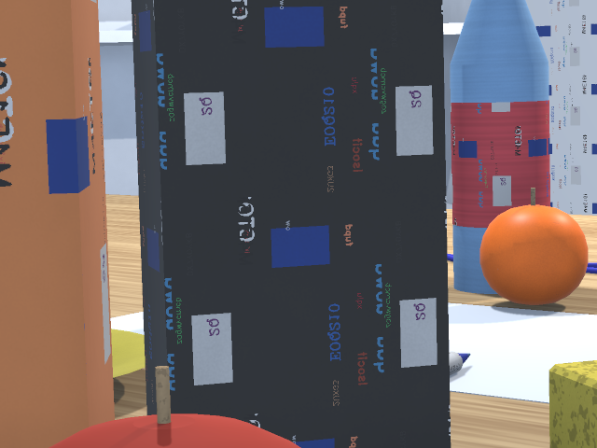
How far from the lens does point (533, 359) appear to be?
27.81 inches

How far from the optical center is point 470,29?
917 mm

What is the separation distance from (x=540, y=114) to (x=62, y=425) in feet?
1.669

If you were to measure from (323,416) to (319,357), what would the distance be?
18 mm

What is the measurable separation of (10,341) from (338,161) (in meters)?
0.116

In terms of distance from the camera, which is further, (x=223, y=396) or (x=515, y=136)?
(x=515, y=136)

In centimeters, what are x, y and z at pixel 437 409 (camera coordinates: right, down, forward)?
(4.3, 5.7, 46.9)

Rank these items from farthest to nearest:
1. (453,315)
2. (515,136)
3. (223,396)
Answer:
(515,136)
(453,315)
(223,396)

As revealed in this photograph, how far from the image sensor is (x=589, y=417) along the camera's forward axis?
484 millimetres

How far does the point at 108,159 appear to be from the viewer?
2.106 m

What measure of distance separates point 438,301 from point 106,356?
0.136 metres

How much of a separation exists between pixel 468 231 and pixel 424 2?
47.6 cm

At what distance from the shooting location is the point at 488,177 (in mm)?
911

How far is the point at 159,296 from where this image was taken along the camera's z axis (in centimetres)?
44.8

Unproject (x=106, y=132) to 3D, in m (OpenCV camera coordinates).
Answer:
(-0.265, -0.127, 2.102)

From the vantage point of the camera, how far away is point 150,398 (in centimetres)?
47.2

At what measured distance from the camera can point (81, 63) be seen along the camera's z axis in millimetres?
486

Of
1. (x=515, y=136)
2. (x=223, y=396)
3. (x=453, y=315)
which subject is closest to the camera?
(x=223, y=396)

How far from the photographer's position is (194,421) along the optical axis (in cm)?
27.8

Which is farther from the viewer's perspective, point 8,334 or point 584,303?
point 584,303

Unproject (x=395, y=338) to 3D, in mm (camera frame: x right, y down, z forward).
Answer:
(30, 35, 463)

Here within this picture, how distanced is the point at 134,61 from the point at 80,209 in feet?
0.160
